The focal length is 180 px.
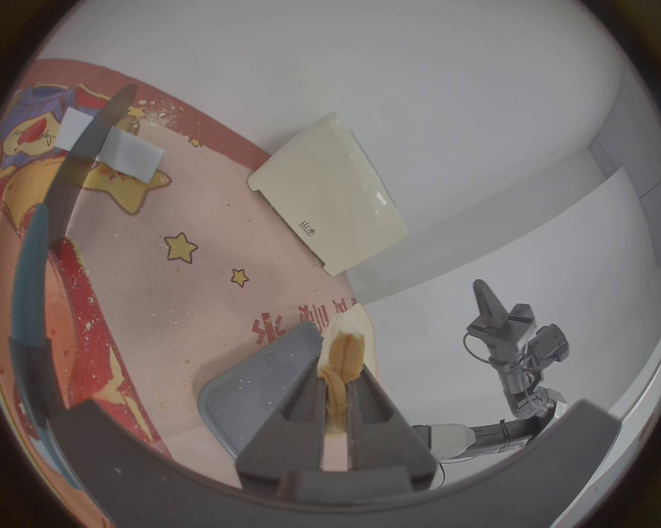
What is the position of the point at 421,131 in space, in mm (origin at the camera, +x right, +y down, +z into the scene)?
(240, -340, 364)

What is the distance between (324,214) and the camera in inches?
9.81

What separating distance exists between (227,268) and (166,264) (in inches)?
1.94

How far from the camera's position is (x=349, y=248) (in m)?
0.28

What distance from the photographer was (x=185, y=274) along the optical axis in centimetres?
10.4

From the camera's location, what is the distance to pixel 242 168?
0.19m

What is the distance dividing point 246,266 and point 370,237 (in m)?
0.19

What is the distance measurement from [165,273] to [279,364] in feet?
0.38

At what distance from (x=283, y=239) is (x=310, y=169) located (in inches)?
3.78

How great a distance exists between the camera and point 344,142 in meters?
0.19

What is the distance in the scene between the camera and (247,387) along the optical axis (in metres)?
0.11

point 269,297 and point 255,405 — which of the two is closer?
point 255,405

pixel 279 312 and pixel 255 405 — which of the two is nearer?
pixel 255 405

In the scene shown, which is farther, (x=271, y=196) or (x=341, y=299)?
(x=341, y=299)

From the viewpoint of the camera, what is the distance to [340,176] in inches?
8.37

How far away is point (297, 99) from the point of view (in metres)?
0.24

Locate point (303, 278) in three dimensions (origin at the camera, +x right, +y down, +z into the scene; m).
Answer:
(-0.032, 0.020, 0.221)

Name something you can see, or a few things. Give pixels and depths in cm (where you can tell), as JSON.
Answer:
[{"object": "plate", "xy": [254, 394], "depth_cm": 10.8}, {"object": "bread", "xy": [344, 346]}, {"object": "toaster", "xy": [327, 199], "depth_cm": 23.5}, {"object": "knife", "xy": [80, 172]}]
